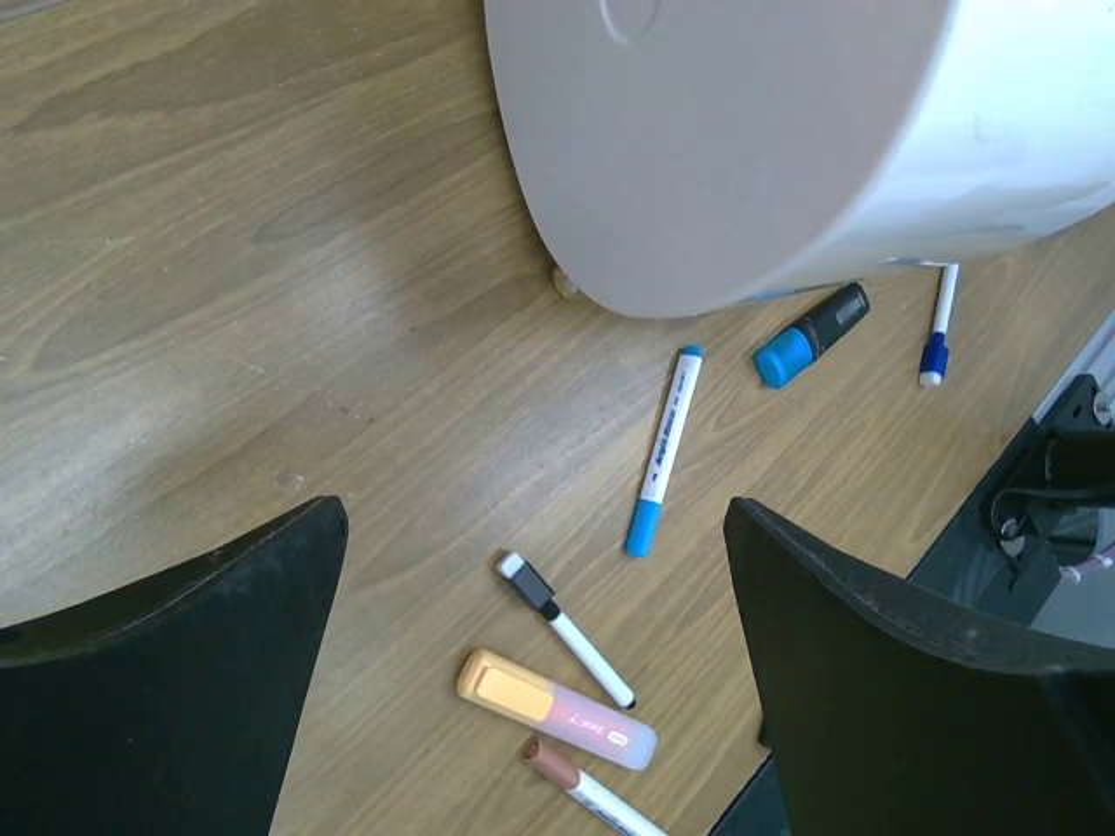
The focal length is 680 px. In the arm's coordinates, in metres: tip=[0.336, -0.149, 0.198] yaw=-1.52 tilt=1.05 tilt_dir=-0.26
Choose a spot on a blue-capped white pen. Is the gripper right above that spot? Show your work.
Blue-capped white pen: pixel (648, 509)
Going straight down, the gripper lands at: (366, 502)
Gap right in the picture: about 0.148 m
Gap up in the picture: about -0.006 m
Picture right, in the arm's axes = (cos(yaw), sin(yaw)) = (cos(-1.52), sin(-1.52)) = (0.051, -0.999)
Picture up, in the arm's axes = (-sin(yaw), cos(yaw)) = (0.999, 0.051)
Move = gap right * picture right + gap up * picture up = 0.148 * (0.051, -0.999) + (-0.006) * (0.999, 0.051) = (0.002, -0.148) m
New position = tip + move = (0.336, -0.149) + (0.002, -0.148) = (0.338, -0.297) m
Length of the move = sqrt(0.002^2 + (-0.148)^2) = 0.148 m
Lined up (within 0.02 m)? 0.148 >= 0.02, so no
